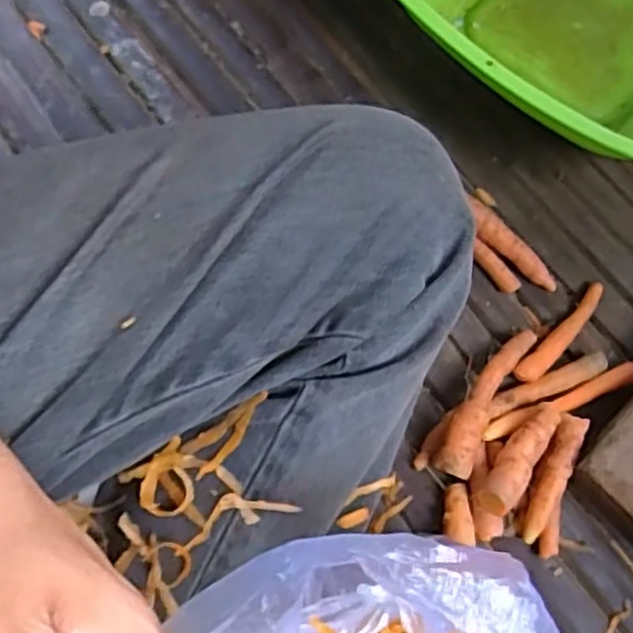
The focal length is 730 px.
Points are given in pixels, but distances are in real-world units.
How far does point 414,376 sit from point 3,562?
18.6cm

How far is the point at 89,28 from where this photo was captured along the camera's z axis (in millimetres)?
521

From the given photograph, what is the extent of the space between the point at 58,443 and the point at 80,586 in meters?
0.093

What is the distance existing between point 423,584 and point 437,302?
0.133 metres

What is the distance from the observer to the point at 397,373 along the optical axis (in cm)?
31.1

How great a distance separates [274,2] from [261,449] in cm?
36.4

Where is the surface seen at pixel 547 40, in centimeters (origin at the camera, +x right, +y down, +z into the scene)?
(16.8, -20.0, 49.9)

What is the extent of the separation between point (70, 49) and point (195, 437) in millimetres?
333

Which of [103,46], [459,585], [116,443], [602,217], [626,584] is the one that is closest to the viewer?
[459,585]

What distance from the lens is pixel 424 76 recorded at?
510 mm

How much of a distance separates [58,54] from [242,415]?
33.9cm

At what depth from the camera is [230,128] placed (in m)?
0.326

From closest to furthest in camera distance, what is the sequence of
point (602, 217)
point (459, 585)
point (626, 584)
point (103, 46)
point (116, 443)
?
point (459, 585) < point (116, 443) < point (626, 584) < point (602, 217) < point (103, 46)

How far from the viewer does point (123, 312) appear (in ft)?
0.959

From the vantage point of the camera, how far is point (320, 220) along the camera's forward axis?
0.984 ft

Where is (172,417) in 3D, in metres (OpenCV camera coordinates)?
(-0.056, 0.039, 0.299)

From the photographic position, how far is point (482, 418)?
15.59 inches

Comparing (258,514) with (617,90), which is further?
(617,90)

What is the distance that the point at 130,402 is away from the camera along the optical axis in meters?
0.290

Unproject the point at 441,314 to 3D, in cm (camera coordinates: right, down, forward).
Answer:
(5.8, -0.1, 32.8)

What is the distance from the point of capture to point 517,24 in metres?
0.507

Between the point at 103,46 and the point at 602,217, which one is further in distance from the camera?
the point at 103,46

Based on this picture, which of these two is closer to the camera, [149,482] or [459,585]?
[459,585]
